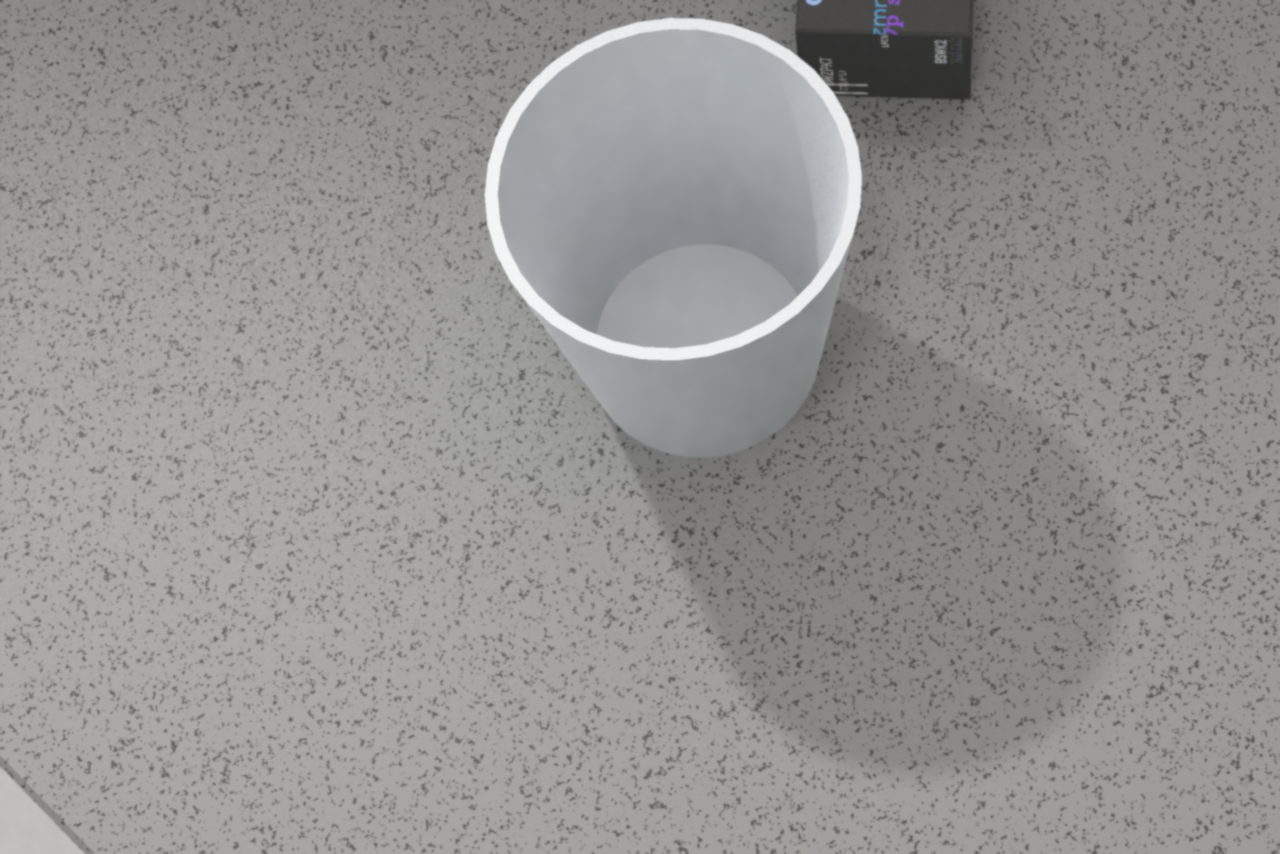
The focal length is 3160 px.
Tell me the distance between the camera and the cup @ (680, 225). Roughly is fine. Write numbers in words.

Thirty-four inches.

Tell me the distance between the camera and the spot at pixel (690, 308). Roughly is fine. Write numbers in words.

Thirty-four inches.

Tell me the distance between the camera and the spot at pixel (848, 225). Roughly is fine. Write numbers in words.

Thirty inches.

